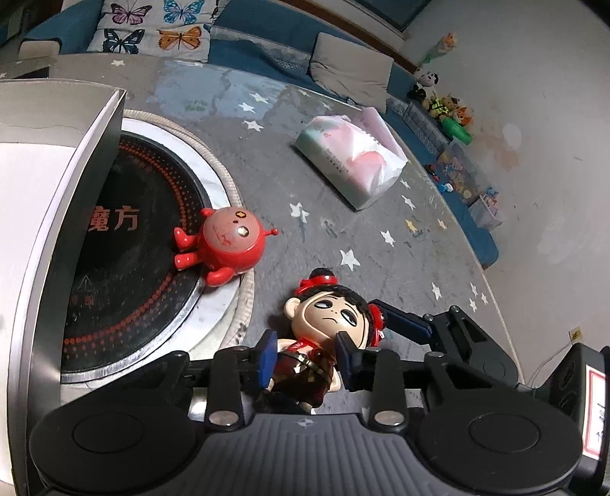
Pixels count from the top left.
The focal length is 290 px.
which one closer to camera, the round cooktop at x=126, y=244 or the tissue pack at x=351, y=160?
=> round cooktop
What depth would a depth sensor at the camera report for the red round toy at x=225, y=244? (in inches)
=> 7.1
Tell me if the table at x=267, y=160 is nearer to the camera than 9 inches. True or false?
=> false
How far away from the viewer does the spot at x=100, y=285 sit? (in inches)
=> 6.2
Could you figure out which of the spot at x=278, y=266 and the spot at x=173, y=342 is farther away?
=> spot at x=278, y=266
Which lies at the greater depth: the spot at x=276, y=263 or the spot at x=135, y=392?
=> spot at x=276, y=263
